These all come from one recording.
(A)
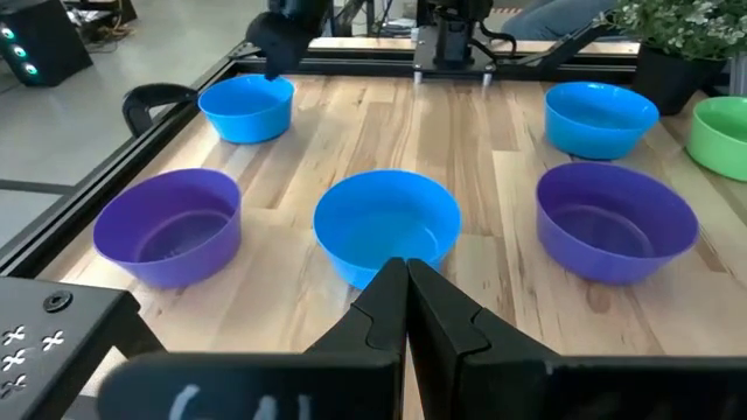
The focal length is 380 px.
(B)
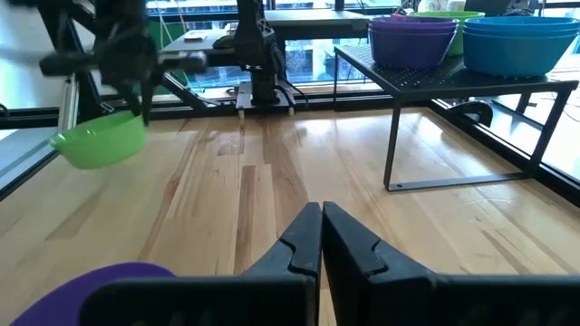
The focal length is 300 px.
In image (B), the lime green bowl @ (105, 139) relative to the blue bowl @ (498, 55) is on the left.
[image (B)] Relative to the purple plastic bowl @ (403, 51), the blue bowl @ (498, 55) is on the right in the image.
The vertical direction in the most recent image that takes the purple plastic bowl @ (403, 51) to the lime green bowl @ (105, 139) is down.
